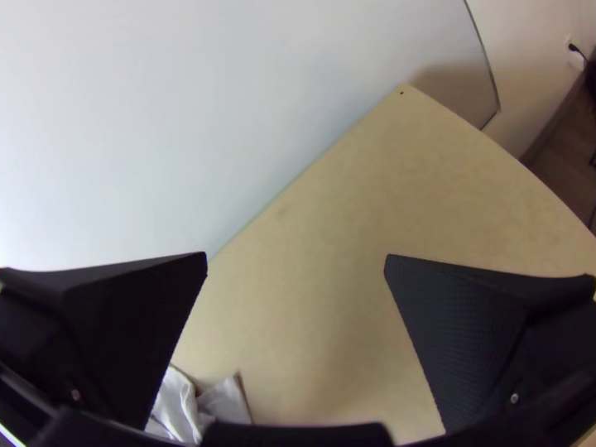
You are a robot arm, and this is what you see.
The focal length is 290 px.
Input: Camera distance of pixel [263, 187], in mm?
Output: 553 mm.
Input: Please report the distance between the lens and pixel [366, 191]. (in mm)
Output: 399 mm.
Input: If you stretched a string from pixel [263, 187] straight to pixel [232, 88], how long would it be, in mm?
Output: 208 mm.
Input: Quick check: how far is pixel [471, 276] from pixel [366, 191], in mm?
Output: 345 mm.
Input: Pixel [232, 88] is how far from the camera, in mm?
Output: 402 mm.
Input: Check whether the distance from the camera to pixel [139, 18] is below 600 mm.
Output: Yep.
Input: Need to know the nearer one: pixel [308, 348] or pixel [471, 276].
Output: Pixel [471, 276].
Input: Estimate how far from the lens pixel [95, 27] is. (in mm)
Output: 257 mm.
